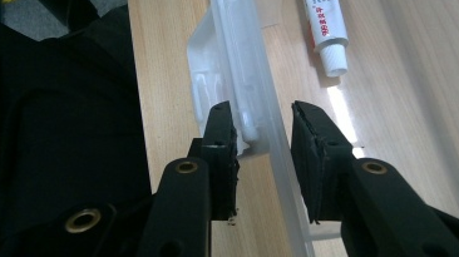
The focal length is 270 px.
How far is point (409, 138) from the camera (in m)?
0.17
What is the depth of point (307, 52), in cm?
18.7
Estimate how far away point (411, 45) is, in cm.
17.8
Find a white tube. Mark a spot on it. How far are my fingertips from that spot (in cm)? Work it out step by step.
Where the fingertips would meet: at (263, 122), depth ≈ 11.2 cm
White tube: at (325, 43), depth ≈ 16.3 cm
Forward = object depth - fingertip depth = 16.3 - 11.2 = 5.1 cm
Right of the fingertips ≈ 4.1 cm
Down from the fingertips ≈ -4.4 cm
Distance = √(forward² + right² + down²) = √(5.1² + 4.1² + (-4.4)²) = 7.9 cm
